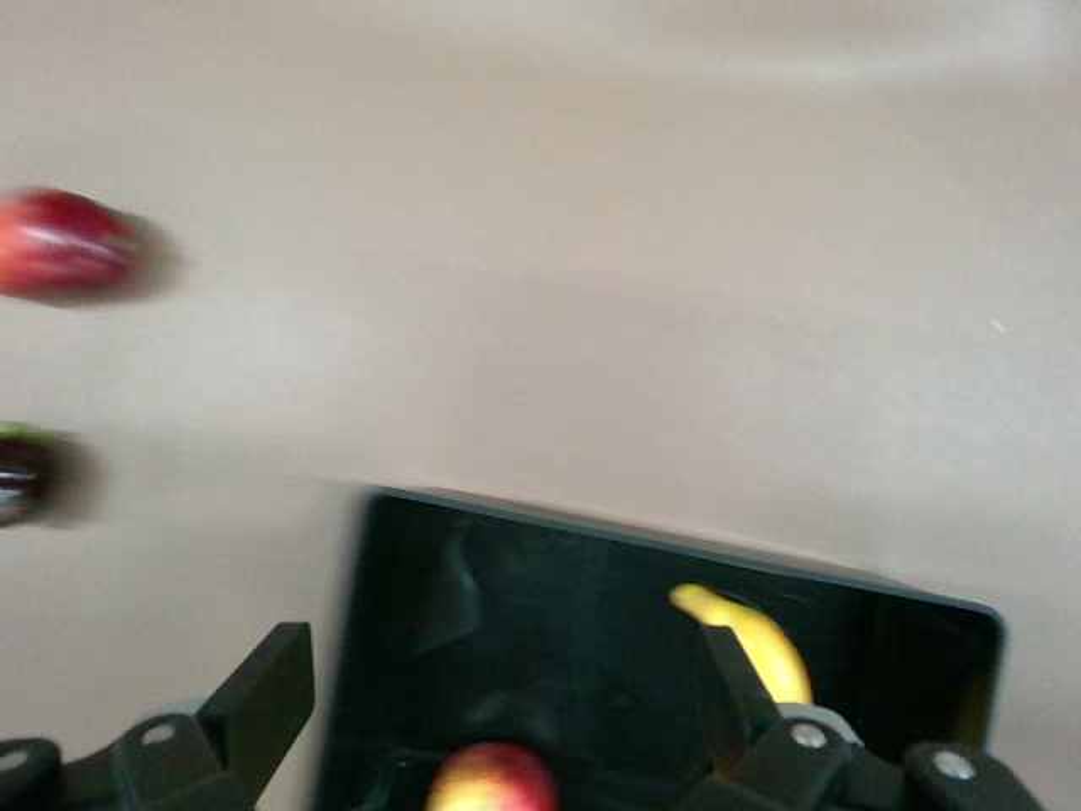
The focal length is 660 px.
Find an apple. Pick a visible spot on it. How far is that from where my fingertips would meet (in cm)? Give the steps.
Where the fingertips would meet: pixel (504, 660), depth ≈ 16.4 cm
Apple: pixel (492, 786), depth ≈ 36.0 cm
Forward = object depth - fingertip depth = 36.0 - 16.4 = 19.6 cm
Right of the fingertips ≈ -1.9 cm
Down from the fingertips ≈ 14.5 cm
Distance = √(forward² + right² + down²) = √(19.6² + (-1.9)² + 14.5²) = 24.5 cm
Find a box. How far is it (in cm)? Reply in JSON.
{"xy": [509, 592], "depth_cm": 41.7}
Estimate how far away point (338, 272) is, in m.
0.430
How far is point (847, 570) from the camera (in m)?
0.403
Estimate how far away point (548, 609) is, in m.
0.415
